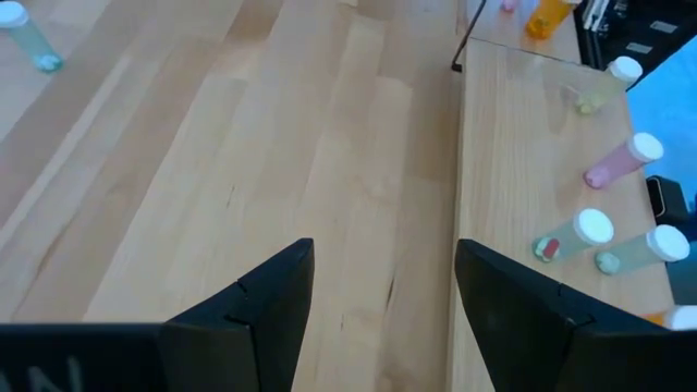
Prompt: How much jaw opening does the bottle at pixel (x=639, y=150) require?
Response: 2.4 centimetres.

Prompt: Give an estimate of the distance between the bottle at pixel (x=639, y=150) and the white cap at pixel (x=594, y=228).
Response: 9.9 centimetres.

